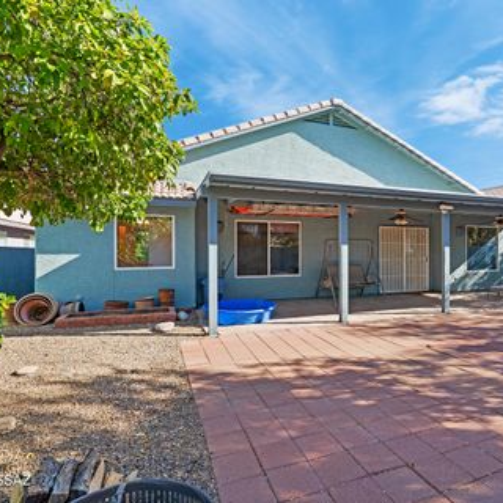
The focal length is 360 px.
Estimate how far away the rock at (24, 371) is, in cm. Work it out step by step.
Edges: (11, 372), (38, 369)
Physical size ≈ 30.7 cm
Size in the image = √((38 − 11)² + (372 − 369)²) = 27 px
Depth = focal length × physical size / size in the image = 360 × 30.7 / 27 = 409.3 cm
